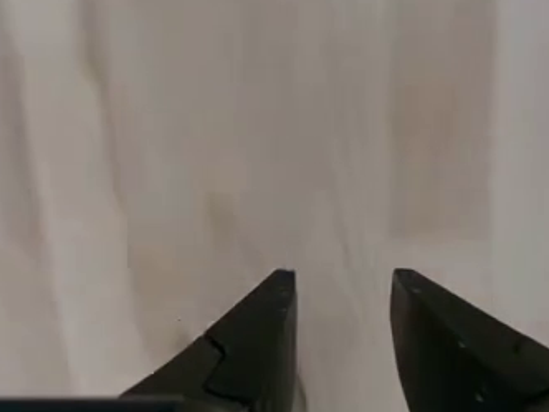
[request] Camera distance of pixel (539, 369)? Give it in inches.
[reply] It's roughly 2.4 inches from the lens.
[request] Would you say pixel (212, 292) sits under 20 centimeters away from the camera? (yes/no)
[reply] no
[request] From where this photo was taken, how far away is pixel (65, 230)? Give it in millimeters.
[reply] Roughly 297 millimeters from the viewpoint.
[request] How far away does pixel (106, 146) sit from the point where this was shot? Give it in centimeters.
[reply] 28.0 centimeters, roughly.
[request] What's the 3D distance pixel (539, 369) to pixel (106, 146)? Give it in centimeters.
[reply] It's about 25.3 centimeters.
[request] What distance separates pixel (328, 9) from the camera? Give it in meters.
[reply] Depth: 0.246 meters.
